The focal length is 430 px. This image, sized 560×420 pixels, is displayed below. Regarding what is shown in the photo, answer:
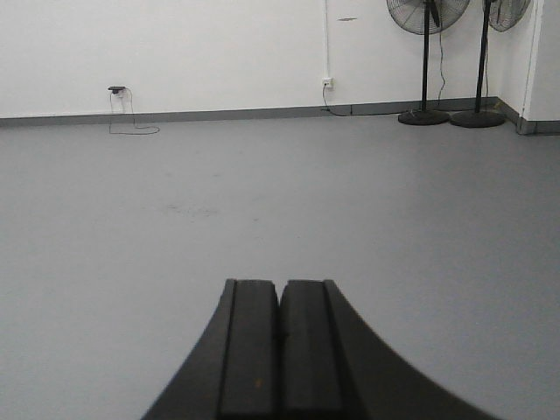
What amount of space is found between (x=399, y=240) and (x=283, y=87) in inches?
96.22

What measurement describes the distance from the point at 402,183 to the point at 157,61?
2720 millimetres

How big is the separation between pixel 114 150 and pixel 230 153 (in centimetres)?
104.6

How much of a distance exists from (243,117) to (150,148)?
1.006 m

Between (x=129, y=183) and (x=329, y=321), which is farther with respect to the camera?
(x=129, y=183)

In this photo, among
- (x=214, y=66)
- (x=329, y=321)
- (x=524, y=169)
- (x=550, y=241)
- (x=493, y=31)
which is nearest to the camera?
(x=329, y=321)

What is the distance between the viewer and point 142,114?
4.303 m

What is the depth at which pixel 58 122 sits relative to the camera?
14.827 feet

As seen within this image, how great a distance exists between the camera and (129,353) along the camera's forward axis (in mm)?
1377

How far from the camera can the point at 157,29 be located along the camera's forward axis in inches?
153.85

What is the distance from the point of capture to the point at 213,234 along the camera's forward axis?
2.047 m

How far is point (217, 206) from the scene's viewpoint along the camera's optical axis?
2345 mm

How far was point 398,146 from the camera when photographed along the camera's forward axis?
2965 mm

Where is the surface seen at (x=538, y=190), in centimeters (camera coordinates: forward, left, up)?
(214.7, -127.2, 2.8)

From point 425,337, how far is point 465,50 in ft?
9.449

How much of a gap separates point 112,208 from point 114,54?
2238 millimetres

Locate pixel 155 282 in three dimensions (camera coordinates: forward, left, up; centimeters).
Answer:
(173.3, 49.6, -34.5)

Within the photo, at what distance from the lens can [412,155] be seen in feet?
9.116

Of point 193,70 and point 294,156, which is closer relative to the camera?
point 294,156

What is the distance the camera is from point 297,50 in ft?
12.388

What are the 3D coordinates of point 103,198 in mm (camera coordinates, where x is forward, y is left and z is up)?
(2604, 1054, -14)

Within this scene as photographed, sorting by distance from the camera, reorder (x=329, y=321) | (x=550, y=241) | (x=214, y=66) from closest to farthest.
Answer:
(x=329, y=321)
(x=550, y=241)
(x=214, y=66)

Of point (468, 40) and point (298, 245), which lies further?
point (468, 40)
